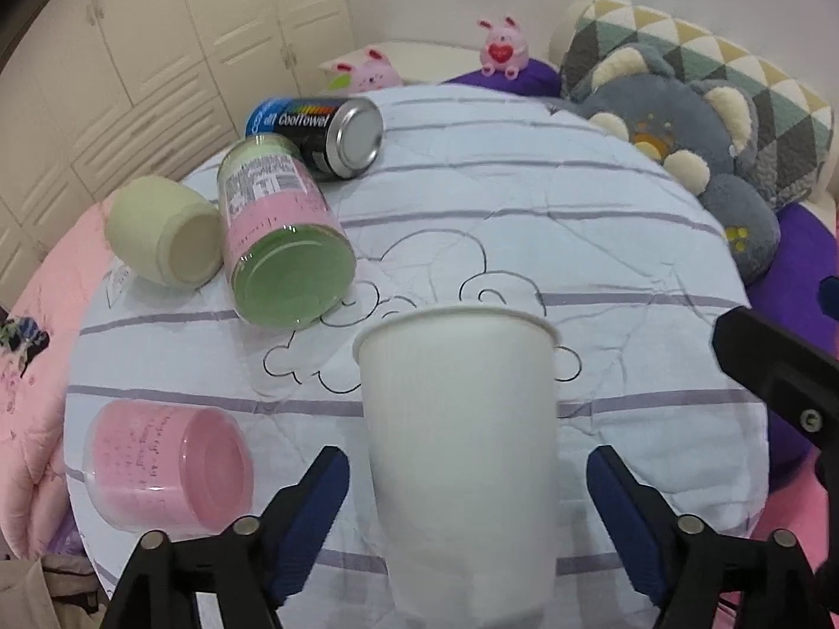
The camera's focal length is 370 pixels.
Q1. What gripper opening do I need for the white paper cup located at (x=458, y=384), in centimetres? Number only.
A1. 5.6

